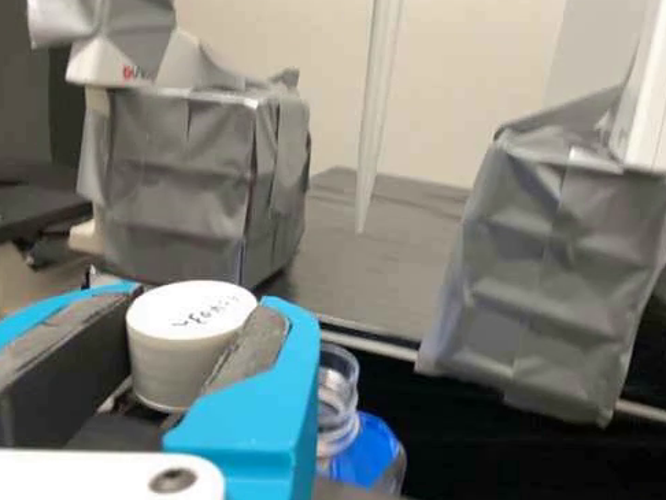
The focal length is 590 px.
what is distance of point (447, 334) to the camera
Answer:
approx. 29.3 centimetres
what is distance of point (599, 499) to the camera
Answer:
approx. 48.8 centimetres
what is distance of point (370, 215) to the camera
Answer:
approx. 59.8 centimetres
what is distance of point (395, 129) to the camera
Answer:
approx. 88.9 centimetres
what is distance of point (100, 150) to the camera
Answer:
approx. 35.4 centimetres
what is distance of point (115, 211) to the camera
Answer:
approx. 35.6 centimetres
